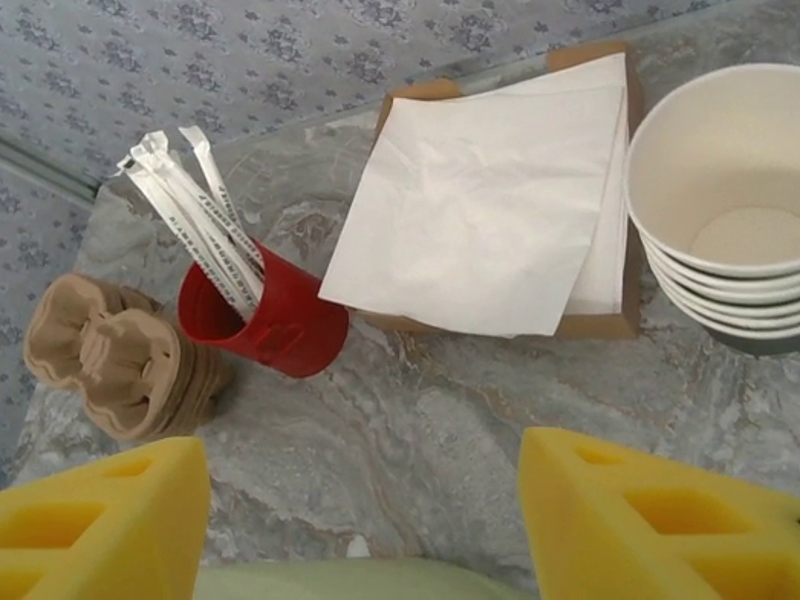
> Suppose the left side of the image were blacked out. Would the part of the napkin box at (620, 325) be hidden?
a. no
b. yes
a. no
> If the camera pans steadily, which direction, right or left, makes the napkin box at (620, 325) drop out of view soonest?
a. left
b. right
a. left
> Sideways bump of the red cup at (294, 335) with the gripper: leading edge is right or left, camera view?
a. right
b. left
b. left
